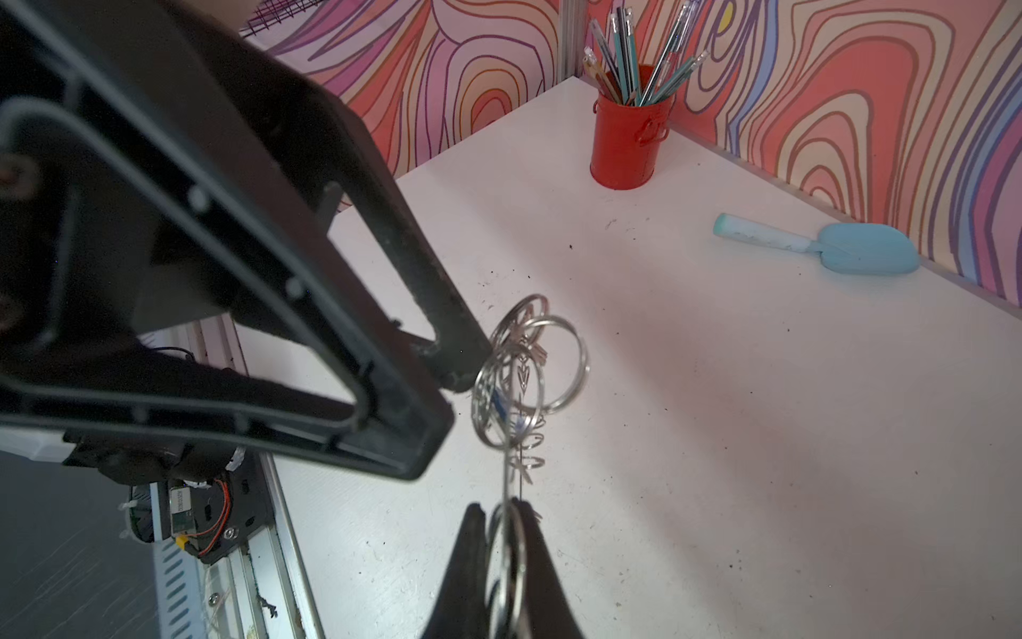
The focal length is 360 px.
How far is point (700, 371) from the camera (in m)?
0.377
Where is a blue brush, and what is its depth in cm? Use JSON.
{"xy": [864, 249], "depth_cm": 40.5}
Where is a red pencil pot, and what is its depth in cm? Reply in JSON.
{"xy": [629, 136], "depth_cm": 45.7}
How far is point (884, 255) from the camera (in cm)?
39.6
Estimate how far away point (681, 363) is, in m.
0.384
